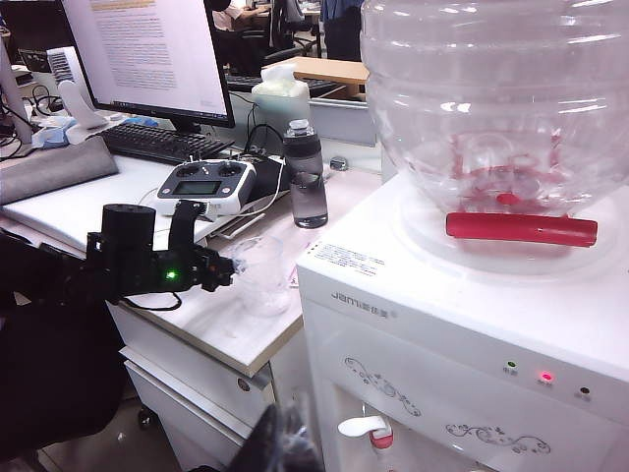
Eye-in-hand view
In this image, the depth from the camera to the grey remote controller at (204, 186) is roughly 0.84 metres.
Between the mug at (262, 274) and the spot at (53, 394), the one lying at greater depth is the spot at (53, 394).
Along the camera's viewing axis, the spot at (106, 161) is 1.08 metres out.
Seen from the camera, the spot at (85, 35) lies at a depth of 1.14 metres.
